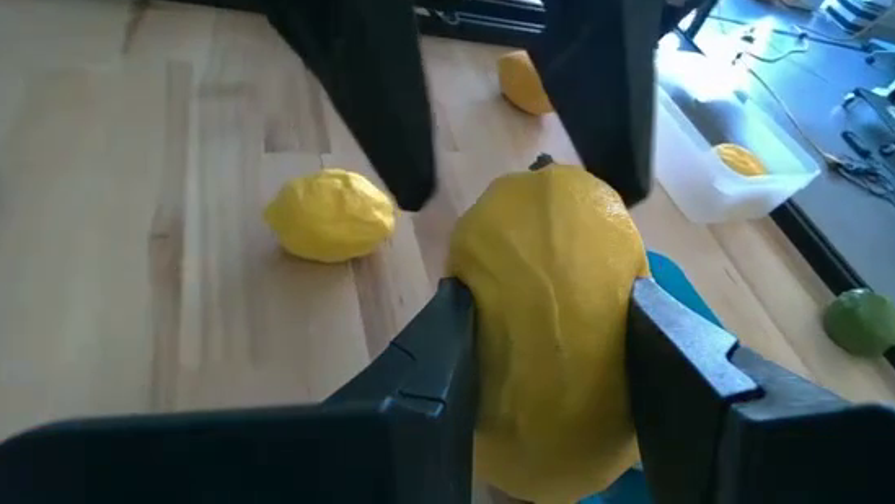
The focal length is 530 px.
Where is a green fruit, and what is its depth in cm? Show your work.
Location: (863, 315)
Edge pixels: (841, 346), (888, 299)
Span in the image = sqrt((888 - 841)^2 + (346 - 299)^2) = 66 px
True span ≈ 5.1 cm
Distance = focal length * true span / span in the image = 530 * 5.1 / 66 = 41.0 cm
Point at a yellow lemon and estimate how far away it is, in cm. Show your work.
Location: (330, 211)
Edge pixels: (264, 216), (393, 216)
Span in the image = 393 - 264 = 129 px
True span ≈ 6.9 cm
Distance = focal length * true span / span in the image = 530 * 6.9 / 129 = 28.3 cm
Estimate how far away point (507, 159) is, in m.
0.44
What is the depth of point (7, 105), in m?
0.31
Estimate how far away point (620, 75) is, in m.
0.13
